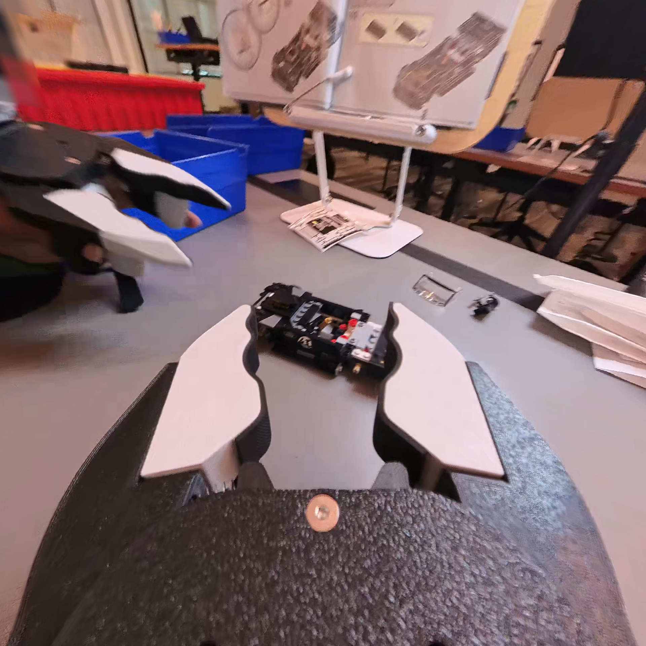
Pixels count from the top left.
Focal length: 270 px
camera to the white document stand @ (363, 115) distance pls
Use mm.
About 354 mm from the camera.

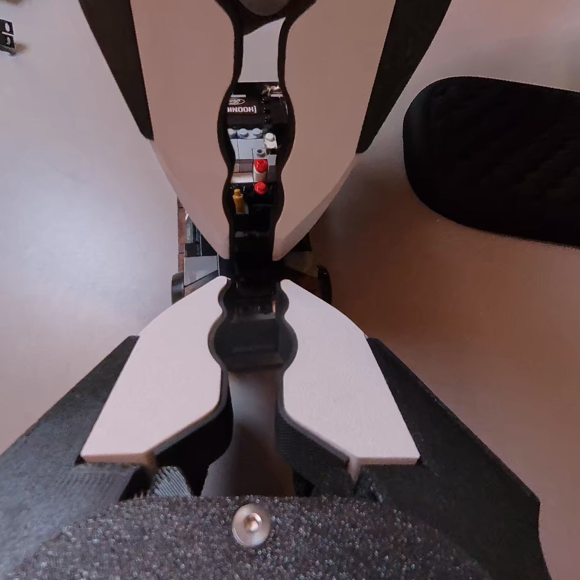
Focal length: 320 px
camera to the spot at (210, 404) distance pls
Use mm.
About 70 mm from the camera.

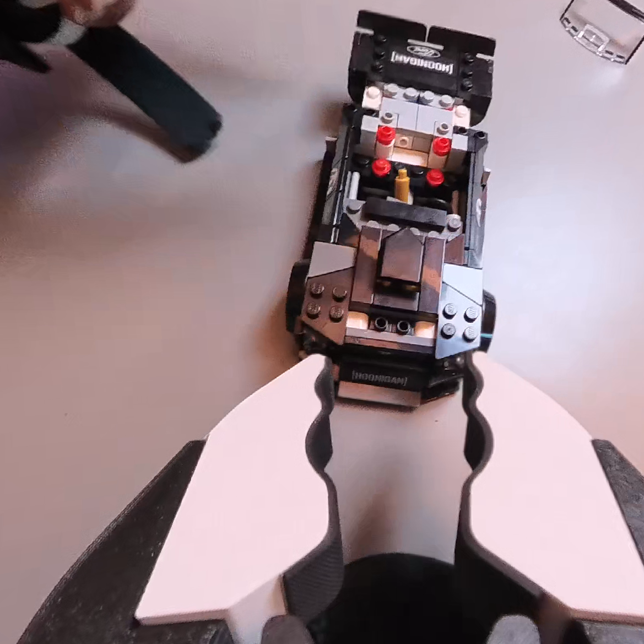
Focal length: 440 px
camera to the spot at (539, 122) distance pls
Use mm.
About 235 mm from the camera.

